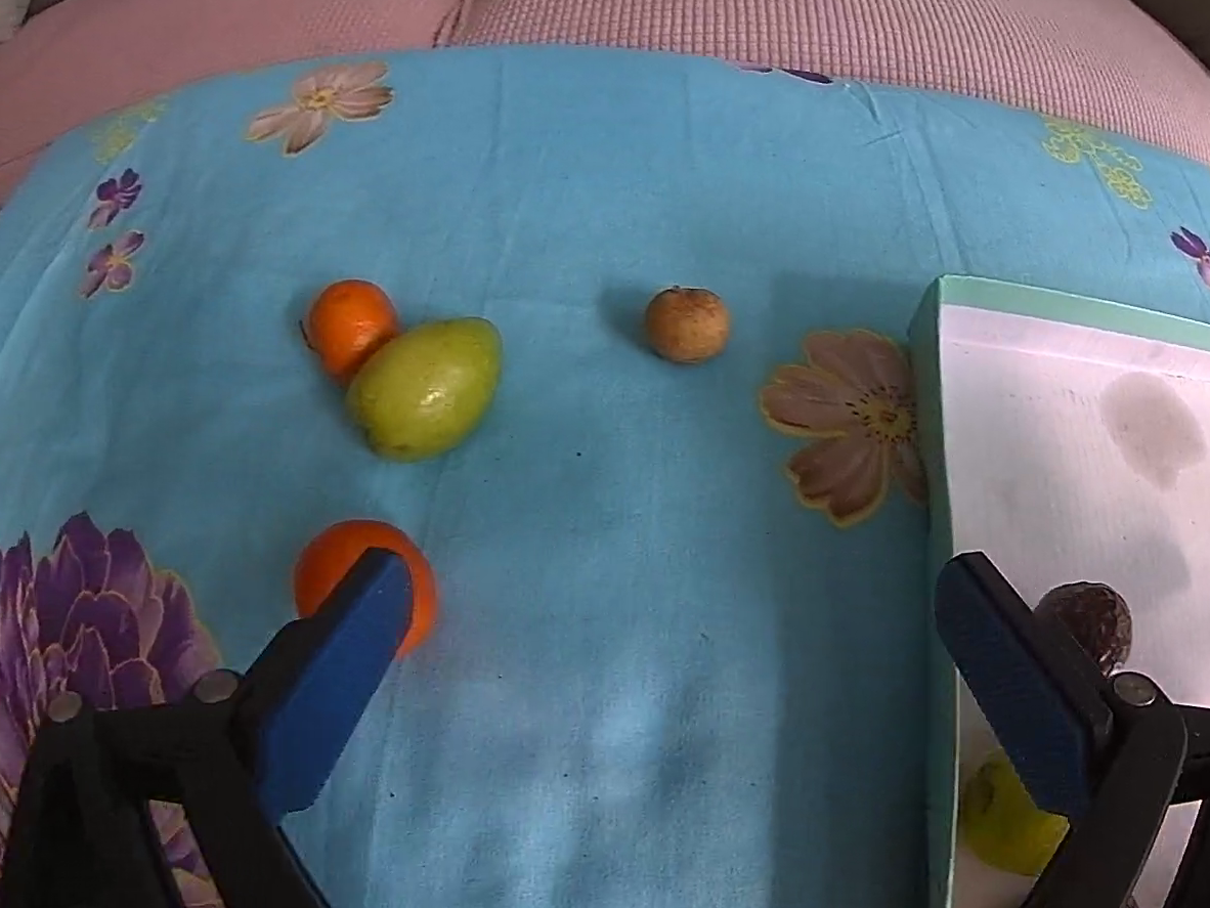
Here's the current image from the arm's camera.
Query: In a mirrored, selfie-style preview of this shot, which way from the green pear is the small brown fruit @ (686, 321): left or right?
Result: left
Query: In Hebrew reading order, which of the green pear or the small brown fruit @ (686, 321) would be read last?
Result: the green pear
